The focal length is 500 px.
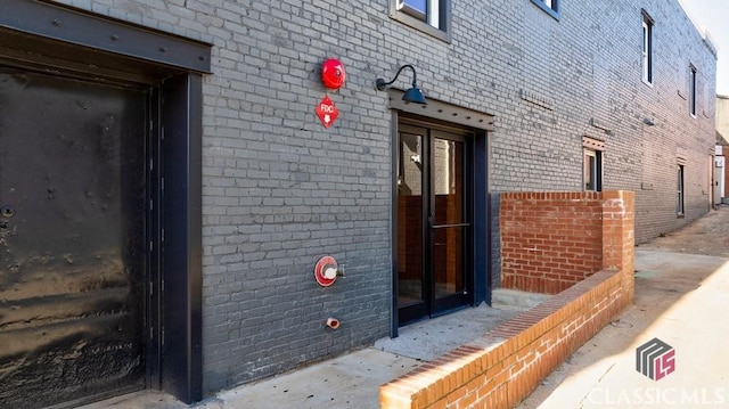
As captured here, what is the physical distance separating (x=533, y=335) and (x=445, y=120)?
2915mm

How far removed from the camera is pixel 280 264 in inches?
154

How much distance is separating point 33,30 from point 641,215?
13.0 meters

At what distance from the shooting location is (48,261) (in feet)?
10.2

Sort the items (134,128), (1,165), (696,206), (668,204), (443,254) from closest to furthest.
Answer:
1. (1,165)
2. (134,128)
3. (443,254)
4. (668,204)
5. (696,206)

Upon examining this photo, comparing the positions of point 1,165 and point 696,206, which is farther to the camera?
point 696,206

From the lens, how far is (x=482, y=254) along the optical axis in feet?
21.4

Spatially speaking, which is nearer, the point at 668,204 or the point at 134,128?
the point at 134,128

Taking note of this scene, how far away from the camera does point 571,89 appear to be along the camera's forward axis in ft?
28.4

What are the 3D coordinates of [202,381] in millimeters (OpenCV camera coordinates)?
(-1098, 1194, 3377)

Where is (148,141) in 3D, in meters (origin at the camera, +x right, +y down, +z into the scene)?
(-1.55, -0.45, 3.59)

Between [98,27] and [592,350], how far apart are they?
4452 mm

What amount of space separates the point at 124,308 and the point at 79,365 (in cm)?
44

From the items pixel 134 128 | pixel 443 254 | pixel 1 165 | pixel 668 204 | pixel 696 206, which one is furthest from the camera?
pixel 696 206

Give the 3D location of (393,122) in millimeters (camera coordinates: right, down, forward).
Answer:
(290, -818, 4980)

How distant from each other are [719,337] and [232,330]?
4387mm

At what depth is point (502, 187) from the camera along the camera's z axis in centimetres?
685

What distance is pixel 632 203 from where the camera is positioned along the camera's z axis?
617 cm

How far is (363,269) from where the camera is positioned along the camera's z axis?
4.66 metres

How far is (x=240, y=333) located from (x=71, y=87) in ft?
6.59

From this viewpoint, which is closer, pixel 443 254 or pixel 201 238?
pixel 201 238

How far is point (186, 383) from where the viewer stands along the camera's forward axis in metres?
3.31

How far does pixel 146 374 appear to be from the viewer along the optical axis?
3.57 meters
